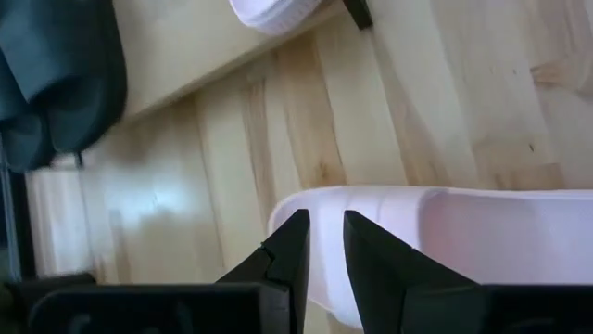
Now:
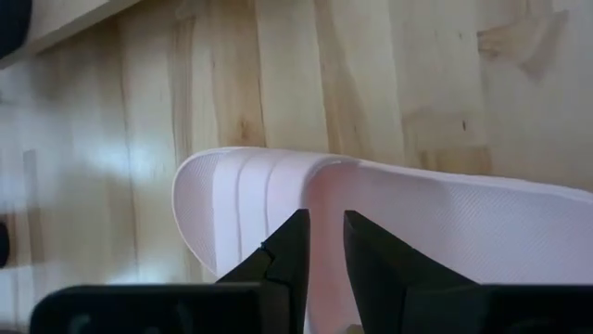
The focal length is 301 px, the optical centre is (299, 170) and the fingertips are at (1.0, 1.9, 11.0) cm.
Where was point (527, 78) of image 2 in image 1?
[583, 101]
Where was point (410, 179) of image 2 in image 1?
[497, 200]
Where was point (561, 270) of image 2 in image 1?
out of view
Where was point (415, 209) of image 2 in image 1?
[504, 227]
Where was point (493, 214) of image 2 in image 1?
[579, 224]
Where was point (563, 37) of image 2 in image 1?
out of view
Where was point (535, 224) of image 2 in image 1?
out of view
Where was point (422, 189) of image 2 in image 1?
[510, 208]
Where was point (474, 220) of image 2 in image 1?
[562, 231]
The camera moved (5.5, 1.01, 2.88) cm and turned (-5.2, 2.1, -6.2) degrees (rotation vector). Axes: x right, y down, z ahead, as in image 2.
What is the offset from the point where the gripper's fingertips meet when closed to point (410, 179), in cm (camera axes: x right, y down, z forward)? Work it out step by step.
Same point in image 1: (497, 200)
Lens distortion: small
Without the rotation = (497, 200) rotated by (5.2, -2.1, 6.2) degrees = (477, 192)
Parallax in x = 477 − 410 = 67 px
Pixels from centre = 477 − 299 = 178 px
Depth = (focal length × move right − pixels from centre × move ahead) ÷ parallax = (301 × 5.5 − 178 × 2.88) ÷ 67 = (1655.5 − 512.64) ÷ 67 = 1142.86 ÷ 67 = 17.1 cm
Right of the camera = (x − centre x) × depth ÷ focal length = (410 − 299) × 17.1 ÷ 301 = 6.3 cm
Down from the camera = (y − centre y) × depth ÷ focal length = (179 − 170) × 17.1 ÷ 301 = 0.5 cm
From the fingertips = (right, down, depth) − fingertips = (6.3, 0.5, 17.1) − (1.0, 1.9, 11.0) = (5.3, -1.4, 6.1) cm
Between the fingers? no
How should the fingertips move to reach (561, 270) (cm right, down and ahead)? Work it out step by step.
Same point in image 1: out of view, so can't triangulate
Depth ≈ 15.2 cm
Right of the camera ≈ 13.4 cm
Down from the camera ≈ 5.1 cm
From the fingertips = (right, down, depth) − fingertips = (13.4, 5.1, 15.2) − (1.0, 1.9, 11.0) = (12.4, 3.2, 4.2) cm
Between the fingers? no
